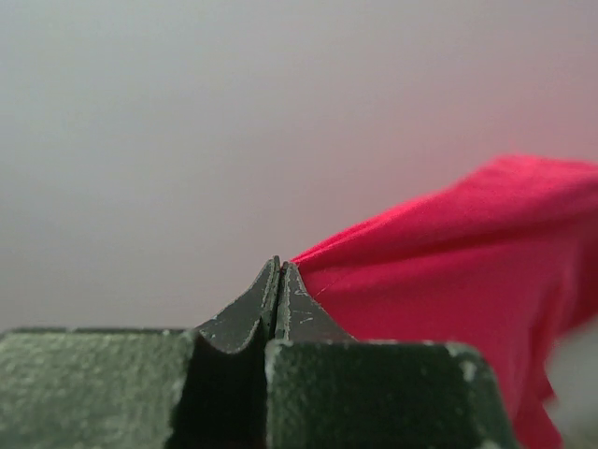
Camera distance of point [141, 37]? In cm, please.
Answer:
35 cm
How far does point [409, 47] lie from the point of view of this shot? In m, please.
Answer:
0.38 m
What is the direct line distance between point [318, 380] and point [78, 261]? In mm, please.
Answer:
406 mm
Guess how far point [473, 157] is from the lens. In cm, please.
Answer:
40 cm
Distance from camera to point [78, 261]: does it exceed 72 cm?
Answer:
No
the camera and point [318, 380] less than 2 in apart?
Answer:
Yes
